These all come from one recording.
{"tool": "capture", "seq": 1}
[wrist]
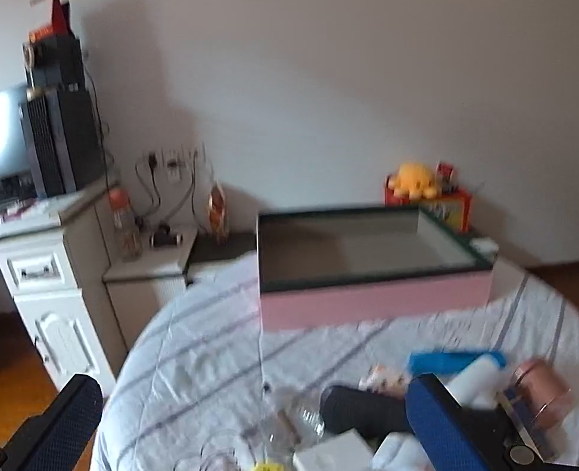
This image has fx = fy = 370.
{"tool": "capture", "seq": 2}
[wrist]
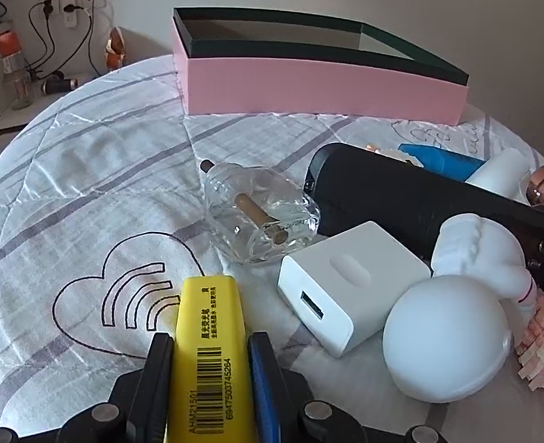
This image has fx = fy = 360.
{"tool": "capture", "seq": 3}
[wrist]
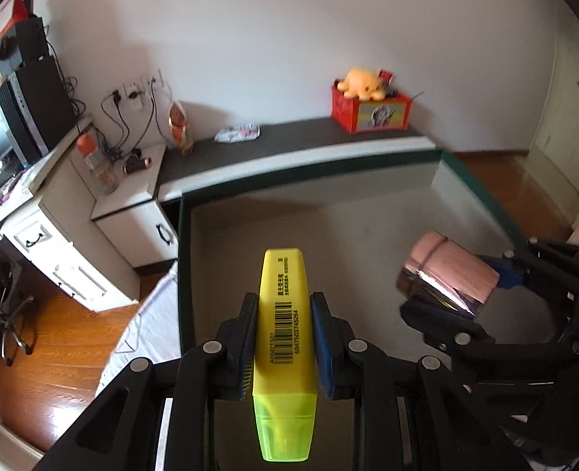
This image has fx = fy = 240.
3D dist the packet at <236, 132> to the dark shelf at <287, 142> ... 0.24 m
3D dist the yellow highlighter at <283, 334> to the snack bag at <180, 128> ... 0.99 m
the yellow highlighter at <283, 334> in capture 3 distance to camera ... 0.10 m
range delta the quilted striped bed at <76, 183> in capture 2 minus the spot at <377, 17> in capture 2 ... -1.17 m
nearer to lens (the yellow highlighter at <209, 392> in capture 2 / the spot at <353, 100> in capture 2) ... the yellow highlighter at <209, 392> in capture 2
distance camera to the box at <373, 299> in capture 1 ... 0.39 m
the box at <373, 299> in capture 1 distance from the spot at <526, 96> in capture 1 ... 1.70 m
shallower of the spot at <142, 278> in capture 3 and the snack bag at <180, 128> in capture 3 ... the snack bag at <180, 128> in capture 3
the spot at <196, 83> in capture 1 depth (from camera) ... 1.32 m
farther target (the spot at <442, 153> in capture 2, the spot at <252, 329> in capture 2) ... the spot at <442, 153> in capture 2
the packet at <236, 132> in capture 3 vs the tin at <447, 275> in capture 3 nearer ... the tin
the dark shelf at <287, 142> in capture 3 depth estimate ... 0.93 m
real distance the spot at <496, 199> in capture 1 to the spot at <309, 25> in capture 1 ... 1.18 m
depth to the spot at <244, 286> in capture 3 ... 0.19 m
